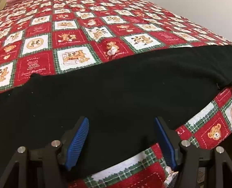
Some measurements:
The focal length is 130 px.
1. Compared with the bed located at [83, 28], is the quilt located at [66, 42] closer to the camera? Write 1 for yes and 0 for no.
1
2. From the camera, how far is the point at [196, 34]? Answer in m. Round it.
0.41 m
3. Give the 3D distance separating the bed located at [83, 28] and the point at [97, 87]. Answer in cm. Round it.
26 cm
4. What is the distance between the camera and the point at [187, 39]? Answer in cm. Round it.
33 cm
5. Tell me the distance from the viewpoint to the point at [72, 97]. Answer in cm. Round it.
17 cm
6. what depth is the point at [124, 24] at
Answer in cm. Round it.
38 cm
